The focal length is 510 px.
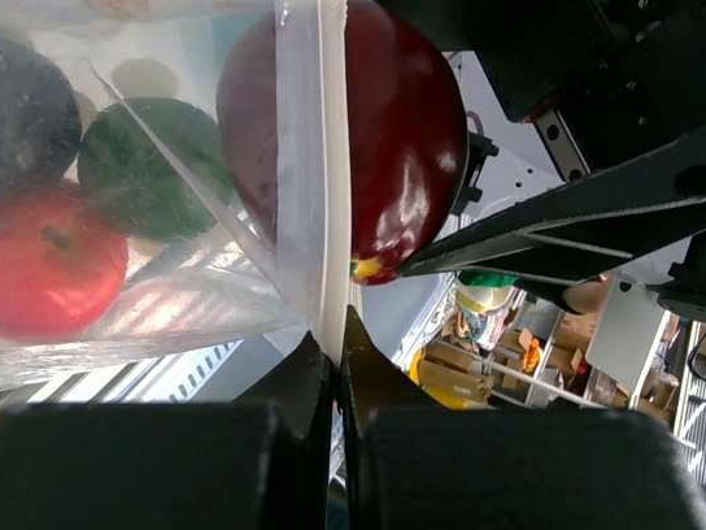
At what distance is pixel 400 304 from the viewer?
0.878 metres

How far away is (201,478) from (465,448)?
1.6 centimetres

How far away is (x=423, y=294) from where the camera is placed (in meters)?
0.974

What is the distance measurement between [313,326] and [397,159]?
58 millimetres

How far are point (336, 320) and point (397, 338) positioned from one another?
2.675 feet

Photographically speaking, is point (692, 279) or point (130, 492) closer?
point (130, 492)

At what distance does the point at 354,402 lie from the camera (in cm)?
8.1

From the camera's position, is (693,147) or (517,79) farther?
(517,79)

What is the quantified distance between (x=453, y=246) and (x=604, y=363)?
1.139 meters

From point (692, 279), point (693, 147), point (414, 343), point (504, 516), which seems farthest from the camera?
point (414, 343)

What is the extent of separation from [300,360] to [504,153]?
0.427 meters

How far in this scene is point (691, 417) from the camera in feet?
13.135

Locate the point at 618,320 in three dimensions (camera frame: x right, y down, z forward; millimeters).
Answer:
(572, 118, 1101)

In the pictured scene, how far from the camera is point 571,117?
0.197 meters

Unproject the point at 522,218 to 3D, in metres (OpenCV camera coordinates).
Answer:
(0.053, -0.014, 0.159)

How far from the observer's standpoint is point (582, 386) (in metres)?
4.087

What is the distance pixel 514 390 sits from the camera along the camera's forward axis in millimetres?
4241

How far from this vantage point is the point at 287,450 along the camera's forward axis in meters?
0.043

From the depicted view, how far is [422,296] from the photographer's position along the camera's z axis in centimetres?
98.0

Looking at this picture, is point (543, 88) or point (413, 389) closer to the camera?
point (413, 389)

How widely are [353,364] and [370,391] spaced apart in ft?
0.046

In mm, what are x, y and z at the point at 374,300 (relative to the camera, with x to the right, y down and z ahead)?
(32, 54, 770)

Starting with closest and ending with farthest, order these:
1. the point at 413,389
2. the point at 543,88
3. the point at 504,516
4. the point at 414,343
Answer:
the point at 504,516
the point at 413,389
the point at 543,88
the point at 414,343
